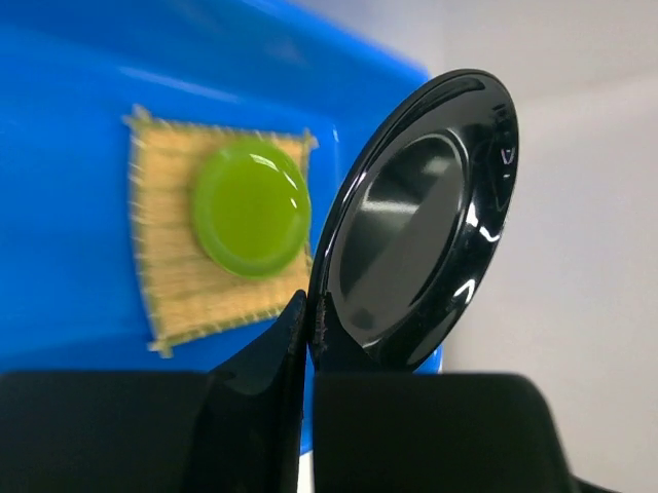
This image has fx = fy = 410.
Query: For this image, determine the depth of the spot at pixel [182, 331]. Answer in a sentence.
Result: The spot at pixel [182, 331] sits about 38.4 centimeters away.
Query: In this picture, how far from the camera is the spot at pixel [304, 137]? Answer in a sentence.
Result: The camera is 49.6 centimeters from the spot at pixel [304, 137].
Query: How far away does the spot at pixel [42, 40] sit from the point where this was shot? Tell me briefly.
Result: 30.8 centimeters or so.
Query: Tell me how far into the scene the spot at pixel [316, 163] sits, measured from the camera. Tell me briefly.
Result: Somewhere near 52.8 centimeters.
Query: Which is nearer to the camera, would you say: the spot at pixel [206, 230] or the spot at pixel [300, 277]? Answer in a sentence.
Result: The spot at pixel [206, 230] sits closer.
